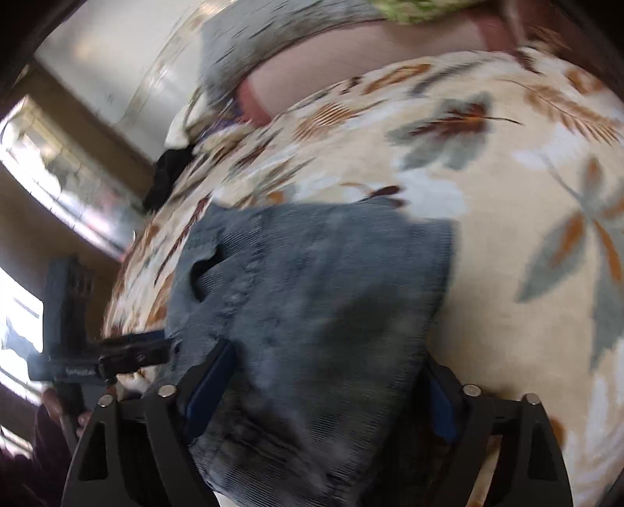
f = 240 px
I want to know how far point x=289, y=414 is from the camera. approx. 3.4 in
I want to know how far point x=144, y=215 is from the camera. approx. 42.5 in
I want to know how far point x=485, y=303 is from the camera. approx. 4.3 in
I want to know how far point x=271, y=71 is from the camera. approx. 18.7 in
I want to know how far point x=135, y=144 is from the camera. approx. 37.8 in
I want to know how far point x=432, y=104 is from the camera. approx. 9.1 in
